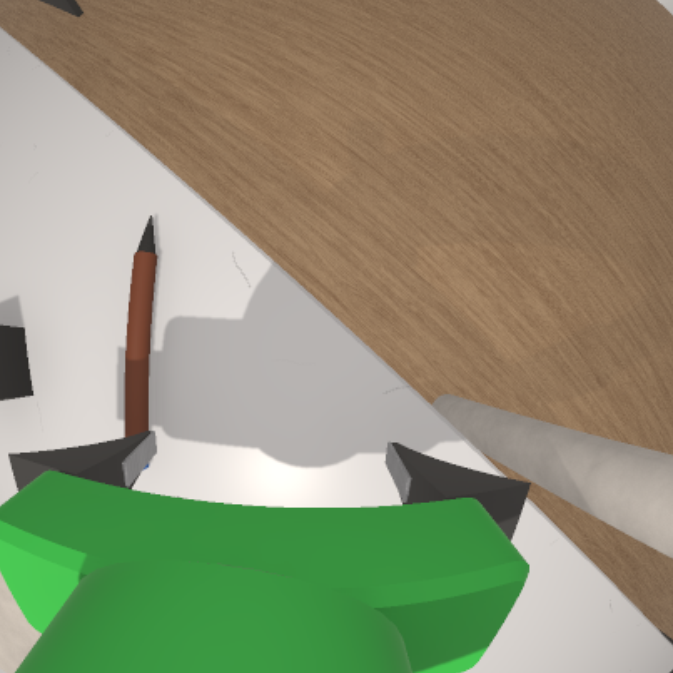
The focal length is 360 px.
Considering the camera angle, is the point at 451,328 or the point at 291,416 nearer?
the point at 291,416

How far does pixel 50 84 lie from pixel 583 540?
1.627 meters

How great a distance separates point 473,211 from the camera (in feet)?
3.046

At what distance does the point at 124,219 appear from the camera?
0.526 ft

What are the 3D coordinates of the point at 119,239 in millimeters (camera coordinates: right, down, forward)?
(-115, -51, 160)

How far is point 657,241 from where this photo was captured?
98.3 cm

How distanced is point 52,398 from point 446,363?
2.868 feet

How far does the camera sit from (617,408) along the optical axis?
36.94 inches

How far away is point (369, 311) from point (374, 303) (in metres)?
0.025

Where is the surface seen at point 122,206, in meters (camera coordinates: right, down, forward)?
(-0.116, -0.070, 0.160)

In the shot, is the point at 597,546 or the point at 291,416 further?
the point at 597,546

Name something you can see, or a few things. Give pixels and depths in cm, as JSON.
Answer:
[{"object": "marker", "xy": [139, 334], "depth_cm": 14.8}]

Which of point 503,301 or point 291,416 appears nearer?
point 291,416

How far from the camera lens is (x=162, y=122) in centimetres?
88.3

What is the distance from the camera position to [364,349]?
0.542ft

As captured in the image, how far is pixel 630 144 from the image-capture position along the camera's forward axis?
1.000 m

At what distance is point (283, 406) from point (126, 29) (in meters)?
1.707

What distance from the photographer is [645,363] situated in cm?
95.4
